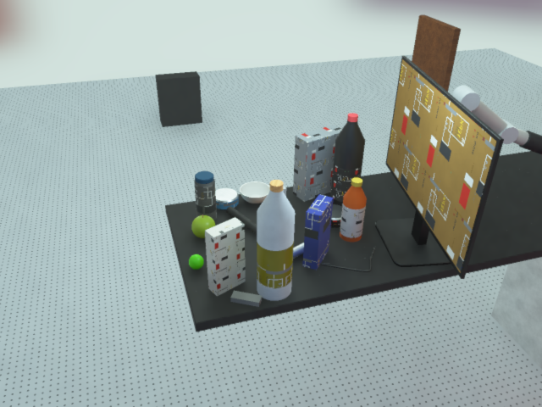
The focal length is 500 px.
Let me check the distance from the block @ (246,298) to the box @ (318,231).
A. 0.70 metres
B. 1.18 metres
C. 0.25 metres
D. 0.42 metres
C.
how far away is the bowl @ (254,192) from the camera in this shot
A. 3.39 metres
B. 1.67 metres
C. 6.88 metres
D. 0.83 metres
B.
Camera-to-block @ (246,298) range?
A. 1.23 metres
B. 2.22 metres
A.
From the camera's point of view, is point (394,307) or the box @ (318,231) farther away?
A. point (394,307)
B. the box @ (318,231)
A.
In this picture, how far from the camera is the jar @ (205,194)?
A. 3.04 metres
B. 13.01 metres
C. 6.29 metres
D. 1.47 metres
D.
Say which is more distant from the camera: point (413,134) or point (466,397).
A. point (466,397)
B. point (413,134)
A.
